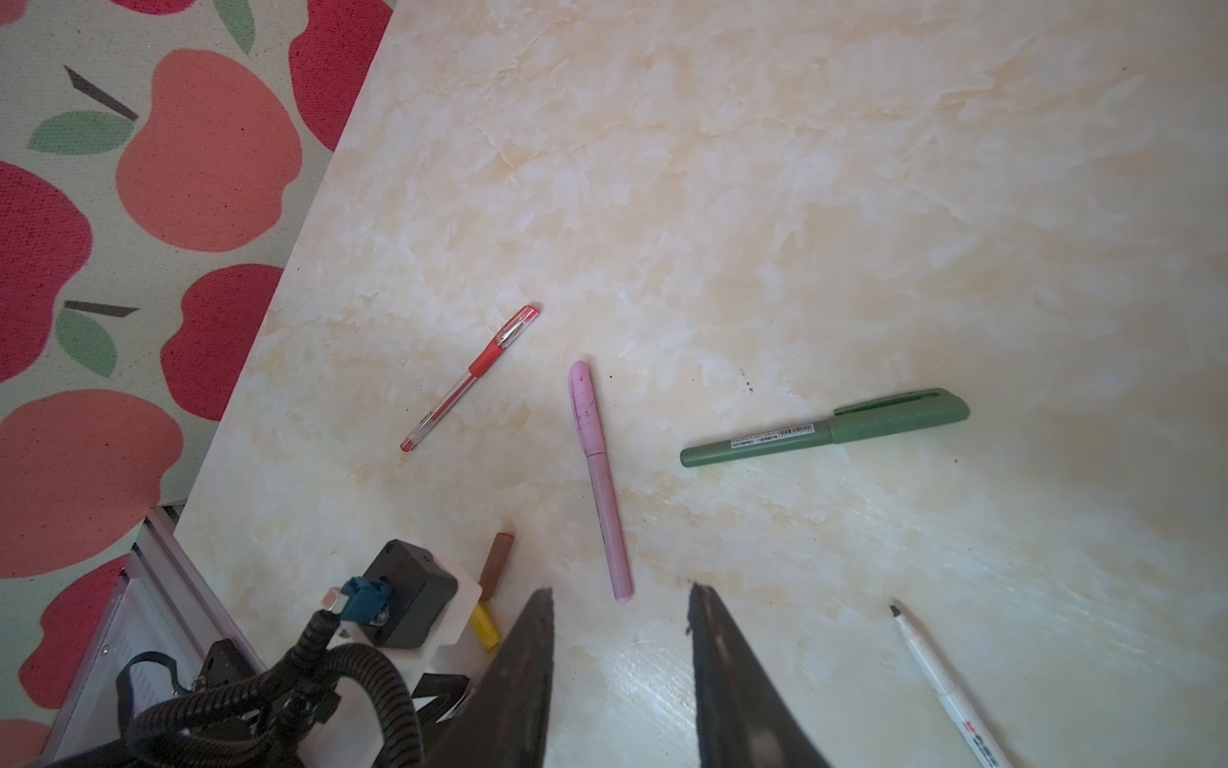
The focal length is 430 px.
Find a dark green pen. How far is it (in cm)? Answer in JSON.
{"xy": [893, 414], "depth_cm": 20.8}
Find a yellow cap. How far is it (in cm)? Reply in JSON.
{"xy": [483, 625], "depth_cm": 27.5}
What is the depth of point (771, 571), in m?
0.224
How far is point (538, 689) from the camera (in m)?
0.081
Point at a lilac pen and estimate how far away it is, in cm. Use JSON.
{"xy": [582, 377], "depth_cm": 28.0}
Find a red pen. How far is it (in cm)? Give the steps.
Pixel: (526, 315)
Endpoints: (401, 449), (533, 306)
Apparent size = sqrt((533 - 401)**2 + (449 - 306)**2) = 195 px
True size ~ 15.2 cm
Distance = focal length * true size / apparent size = 430 * 15.2 / 195 = 33.5 cm
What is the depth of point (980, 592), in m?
0.189
